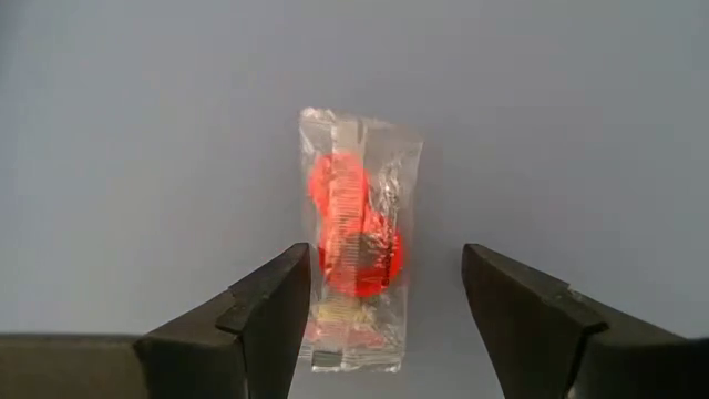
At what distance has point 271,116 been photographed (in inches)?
4.59

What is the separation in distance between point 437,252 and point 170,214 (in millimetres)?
87

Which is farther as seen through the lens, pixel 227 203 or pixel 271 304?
pixel 227 203

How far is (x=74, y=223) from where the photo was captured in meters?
0.122

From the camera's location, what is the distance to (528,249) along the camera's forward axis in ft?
0.347

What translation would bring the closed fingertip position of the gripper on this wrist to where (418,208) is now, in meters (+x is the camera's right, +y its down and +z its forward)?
(0.009, -0.017, 0.000)

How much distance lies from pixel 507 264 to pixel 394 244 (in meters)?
0.031

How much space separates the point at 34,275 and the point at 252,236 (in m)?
0.079

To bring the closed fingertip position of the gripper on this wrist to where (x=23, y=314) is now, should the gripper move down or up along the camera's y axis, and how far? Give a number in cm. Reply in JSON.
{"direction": "down", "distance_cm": 1.9}

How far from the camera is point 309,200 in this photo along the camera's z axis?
4.35 inches

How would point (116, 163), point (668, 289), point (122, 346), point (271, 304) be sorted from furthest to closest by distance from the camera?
point (116, 163) → point (668, 289) → point (271, 304) → point (122, 346)

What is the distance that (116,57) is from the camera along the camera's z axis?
0.406 feet

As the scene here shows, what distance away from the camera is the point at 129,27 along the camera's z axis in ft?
0.406

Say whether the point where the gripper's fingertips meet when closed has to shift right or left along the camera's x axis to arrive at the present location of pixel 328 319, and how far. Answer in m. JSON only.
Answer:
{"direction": "left", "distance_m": 0.018}

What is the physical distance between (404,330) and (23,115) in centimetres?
15.1

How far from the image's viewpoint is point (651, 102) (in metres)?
0.104

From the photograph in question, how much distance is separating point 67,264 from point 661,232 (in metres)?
0.188

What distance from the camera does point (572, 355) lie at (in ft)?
0.203

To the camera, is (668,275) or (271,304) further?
(668,275)

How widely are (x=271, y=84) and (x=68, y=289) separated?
0.098m

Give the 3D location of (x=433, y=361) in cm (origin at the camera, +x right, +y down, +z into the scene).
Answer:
(2.3, 4.8, 10.7)

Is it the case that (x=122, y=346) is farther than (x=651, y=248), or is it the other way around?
(x=651, y=248)

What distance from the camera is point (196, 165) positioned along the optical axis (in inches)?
4.66

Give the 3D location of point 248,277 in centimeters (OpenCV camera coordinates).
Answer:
(-2.4, 1.7, 8.0)

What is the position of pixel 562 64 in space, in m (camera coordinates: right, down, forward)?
(0.062, -0.042, 0.107)

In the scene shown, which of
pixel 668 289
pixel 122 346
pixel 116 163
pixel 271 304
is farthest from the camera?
pixel 116 163

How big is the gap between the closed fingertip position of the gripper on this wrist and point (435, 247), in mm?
15
